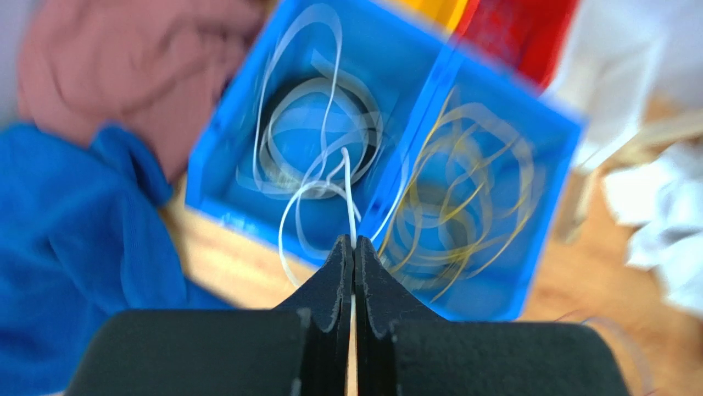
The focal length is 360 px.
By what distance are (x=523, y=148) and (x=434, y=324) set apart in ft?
1.35

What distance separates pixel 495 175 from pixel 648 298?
0.922 feet

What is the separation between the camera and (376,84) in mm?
415

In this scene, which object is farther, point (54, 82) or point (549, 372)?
point (54, 82)

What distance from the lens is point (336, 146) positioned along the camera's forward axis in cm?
40.6

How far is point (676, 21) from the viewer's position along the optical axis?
1.355 ft

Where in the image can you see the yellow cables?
(462, 190)

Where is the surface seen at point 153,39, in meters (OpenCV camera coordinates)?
(-0.187, -0.149, 0.325)

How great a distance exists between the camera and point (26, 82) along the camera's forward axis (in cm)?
33.4

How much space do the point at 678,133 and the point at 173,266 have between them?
1.723 ft

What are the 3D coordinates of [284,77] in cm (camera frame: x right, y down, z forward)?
(-7.8, -13.4, 38.5)

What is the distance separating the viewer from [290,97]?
394 millimetres

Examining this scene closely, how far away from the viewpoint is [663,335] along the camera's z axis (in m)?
0.48

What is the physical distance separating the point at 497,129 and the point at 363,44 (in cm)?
17.4

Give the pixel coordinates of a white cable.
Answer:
(347, 194)

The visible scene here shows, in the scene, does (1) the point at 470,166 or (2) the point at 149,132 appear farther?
(1) the point at 470,166

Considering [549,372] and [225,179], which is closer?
[549,372]

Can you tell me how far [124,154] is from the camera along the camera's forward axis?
0.31m

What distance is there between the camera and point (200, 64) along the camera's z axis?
32.7 centimetres
